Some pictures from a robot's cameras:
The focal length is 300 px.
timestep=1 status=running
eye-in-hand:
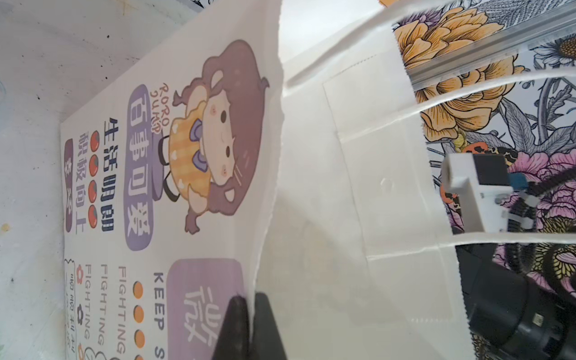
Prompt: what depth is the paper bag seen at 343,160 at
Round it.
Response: 9 inches

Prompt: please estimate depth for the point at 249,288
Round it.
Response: 4 inches

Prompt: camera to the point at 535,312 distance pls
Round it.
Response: 10 inches

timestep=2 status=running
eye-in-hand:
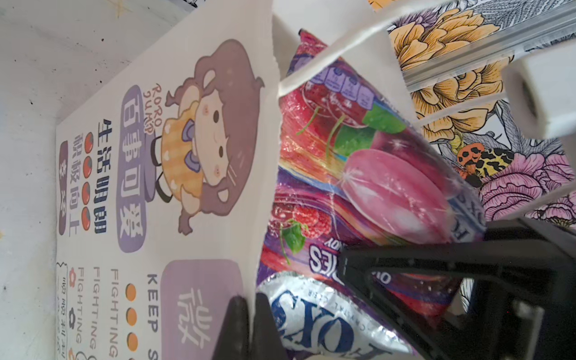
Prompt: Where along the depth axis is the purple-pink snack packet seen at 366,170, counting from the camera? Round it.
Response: 6 inches

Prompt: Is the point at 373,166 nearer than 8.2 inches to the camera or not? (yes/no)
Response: yes

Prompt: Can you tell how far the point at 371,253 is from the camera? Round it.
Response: 6 inches

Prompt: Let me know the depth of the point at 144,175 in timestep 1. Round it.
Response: 6 inches

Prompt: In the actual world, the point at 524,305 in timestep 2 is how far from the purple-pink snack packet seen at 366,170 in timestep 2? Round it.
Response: 3 inches

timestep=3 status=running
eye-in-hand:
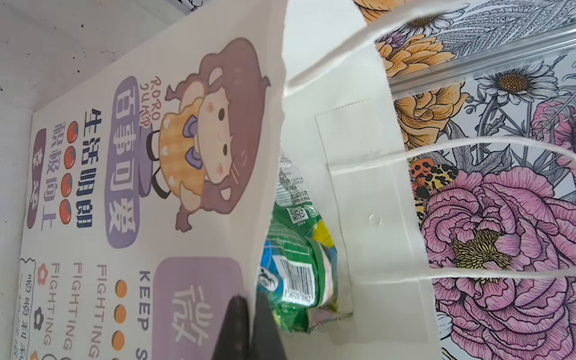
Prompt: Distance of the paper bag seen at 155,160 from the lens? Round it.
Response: 5 inches

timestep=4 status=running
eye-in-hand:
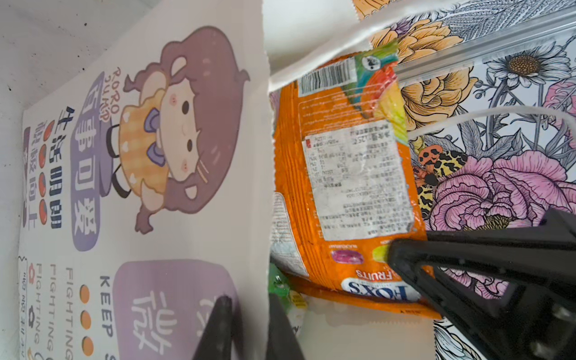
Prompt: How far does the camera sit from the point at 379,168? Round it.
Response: 7 inches

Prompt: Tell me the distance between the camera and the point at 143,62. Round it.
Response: 5 inches

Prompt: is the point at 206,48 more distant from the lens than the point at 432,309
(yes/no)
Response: no

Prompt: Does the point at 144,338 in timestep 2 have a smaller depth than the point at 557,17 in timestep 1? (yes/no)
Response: yes

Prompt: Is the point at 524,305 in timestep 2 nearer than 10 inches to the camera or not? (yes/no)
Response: yes

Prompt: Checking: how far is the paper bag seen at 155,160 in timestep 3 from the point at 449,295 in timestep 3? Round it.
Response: 29 inches

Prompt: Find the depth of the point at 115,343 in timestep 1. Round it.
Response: 7 inches

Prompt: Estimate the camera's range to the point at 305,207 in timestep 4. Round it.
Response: 8 inches

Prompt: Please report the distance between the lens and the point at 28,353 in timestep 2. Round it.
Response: 9 inches

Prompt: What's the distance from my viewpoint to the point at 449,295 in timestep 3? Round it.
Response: 28 inches

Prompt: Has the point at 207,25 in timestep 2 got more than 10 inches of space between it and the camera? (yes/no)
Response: no

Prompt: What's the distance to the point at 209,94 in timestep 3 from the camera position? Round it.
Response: 5 inches

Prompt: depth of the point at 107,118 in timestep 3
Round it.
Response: 7 inches

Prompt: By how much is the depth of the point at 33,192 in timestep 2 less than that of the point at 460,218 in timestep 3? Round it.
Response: 18 inches

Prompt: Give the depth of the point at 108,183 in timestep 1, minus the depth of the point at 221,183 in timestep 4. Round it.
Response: 4 inches

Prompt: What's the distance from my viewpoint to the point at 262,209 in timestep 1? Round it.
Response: 4 inches

